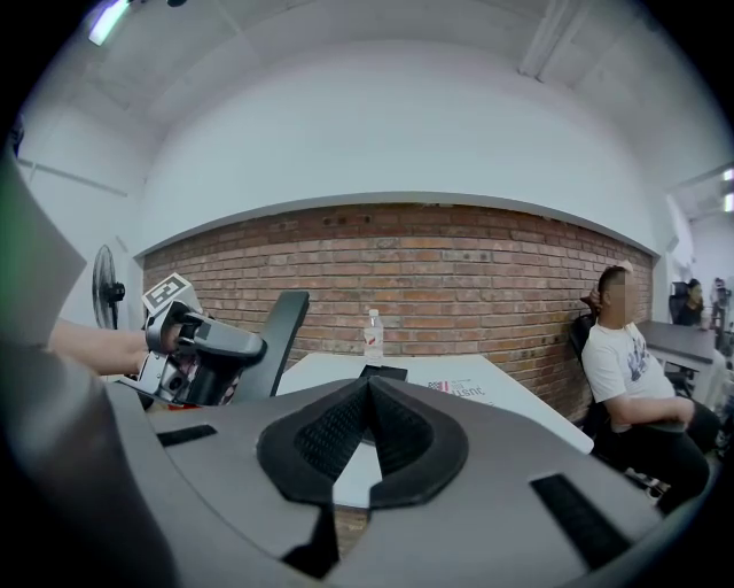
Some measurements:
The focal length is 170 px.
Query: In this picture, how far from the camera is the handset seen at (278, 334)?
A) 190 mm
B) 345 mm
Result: A)
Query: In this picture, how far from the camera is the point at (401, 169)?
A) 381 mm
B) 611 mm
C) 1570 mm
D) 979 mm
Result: B)
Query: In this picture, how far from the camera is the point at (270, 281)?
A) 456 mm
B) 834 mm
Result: B)
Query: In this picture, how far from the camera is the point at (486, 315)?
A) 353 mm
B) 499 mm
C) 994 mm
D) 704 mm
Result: D)
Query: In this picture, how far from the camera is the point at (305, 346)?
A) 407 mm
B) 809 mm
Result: B)
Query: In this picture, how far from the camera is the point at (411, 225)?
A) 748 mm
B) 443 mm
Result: A)
